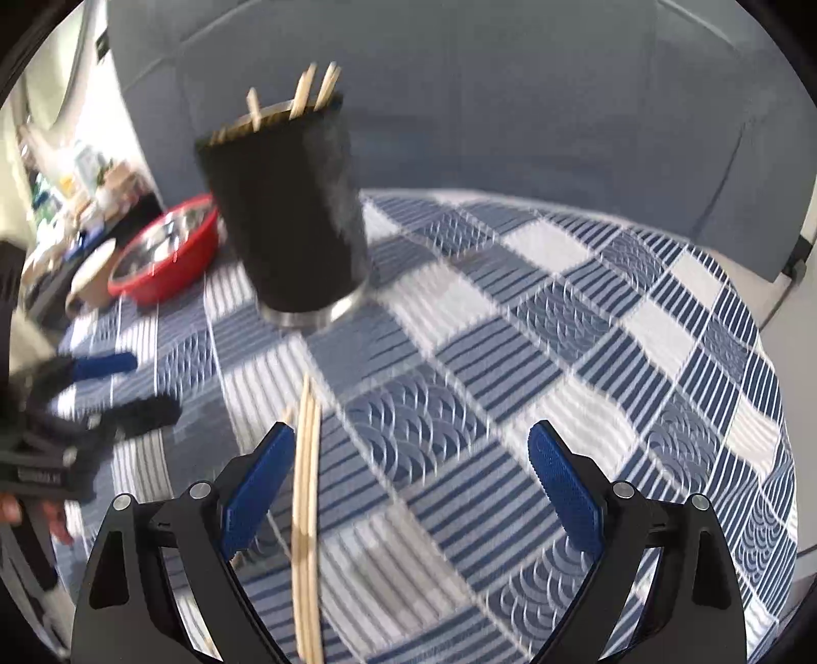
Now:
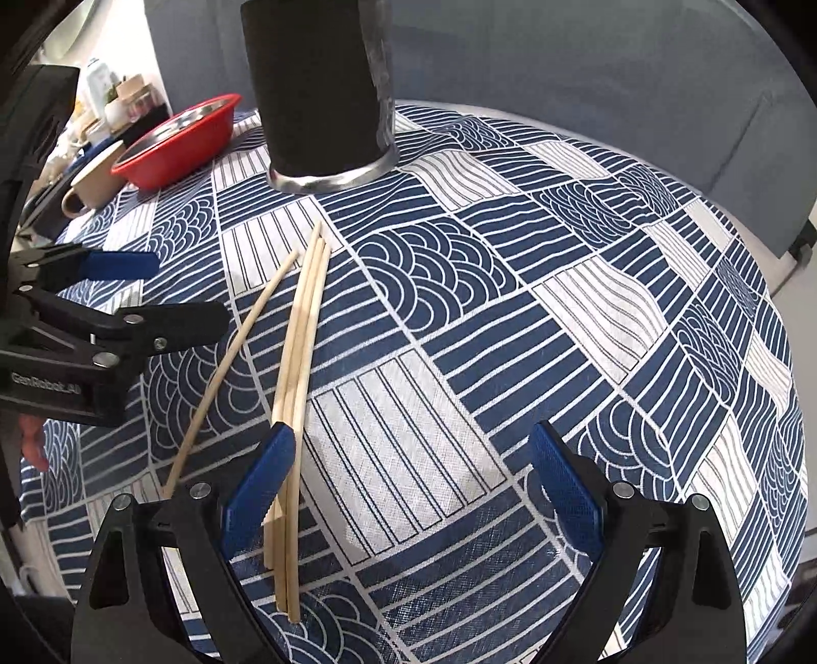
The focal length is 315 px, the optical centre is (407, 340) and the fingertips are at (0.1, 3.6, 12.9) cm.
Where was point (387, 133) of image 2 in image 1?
[362, 264]
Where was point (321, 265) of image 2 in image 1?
[314, 426]
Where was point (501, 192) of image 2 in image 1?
[477, 318]
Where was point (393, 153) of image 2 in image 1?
[372, 275]
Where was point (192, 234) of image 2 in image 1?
[196, 376]
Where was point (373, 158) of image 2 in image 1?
[351, 288]
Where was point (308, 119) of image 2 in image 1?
[282, 267]
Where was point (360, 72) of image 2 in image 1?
[323, 218]
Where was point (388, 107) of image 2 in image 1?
[360, 239]
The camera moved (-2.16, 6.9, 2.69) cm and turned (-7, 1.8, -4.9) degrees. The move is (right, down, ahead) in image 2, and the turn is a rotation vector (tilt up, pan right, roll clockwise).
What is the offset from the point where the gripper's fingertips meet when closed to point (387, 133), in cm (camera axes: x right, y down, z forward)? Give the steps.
Match in image 1: (362, 264)
Lens distortion: too large to triangulate
Depth by eye ~ 20.7 cm
Right of the camera ~ -1.6 cm
Down from the camera ~ -16.2 cm
Offset = (right, down, depth) - fingertips = (-1.6, -16.2, 20.7) - (0.1, 3.6, 12.9) = (-1.7, -19.8, 7.8) cm
Between the fingers? no
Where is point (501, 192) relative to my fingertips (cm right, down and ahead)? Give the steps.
Match in image 1: (477, 318)
Lens distortion: too large to triangulate
Depth by eye ~ 21.4 cm
Right of the camera ~ 7.2 cm
Down from the camera ~ -11.3 cm
Offset = (right, down, depth) - fingertips = (7.2, -11.3, 21.4) - (0.1, 3.6, 12.9) = (7.1, -14.9, 8.5) cm
Between the fingers? no
